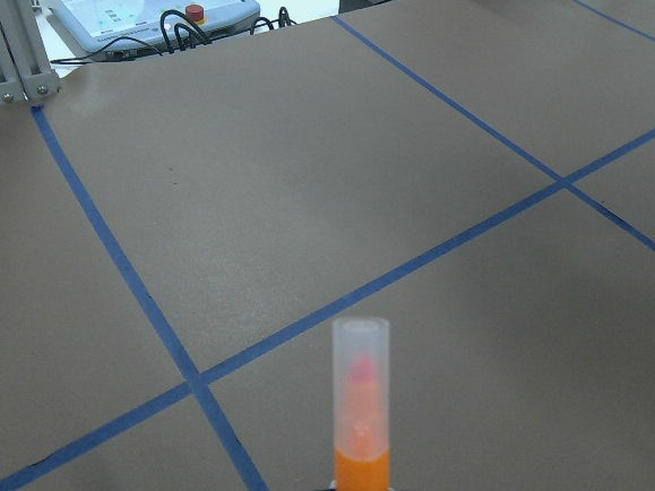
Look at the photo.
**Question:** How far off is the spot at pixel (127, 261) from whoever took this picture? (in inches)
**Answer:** 16.0 in

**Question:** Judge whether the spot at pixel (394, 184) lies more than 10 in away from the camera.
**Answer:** yes

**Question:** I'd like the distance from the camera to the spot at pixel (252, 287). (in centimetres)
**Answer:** 40.2 cm

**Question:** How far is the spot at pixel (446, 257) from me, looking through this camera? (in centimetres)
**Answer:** 44.1 cm

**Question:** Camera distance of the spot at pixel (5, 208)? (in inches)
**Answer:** 17.1 in

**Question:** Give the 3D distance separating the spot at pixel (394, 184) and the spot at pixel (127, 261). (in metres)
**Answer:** 0.247 m

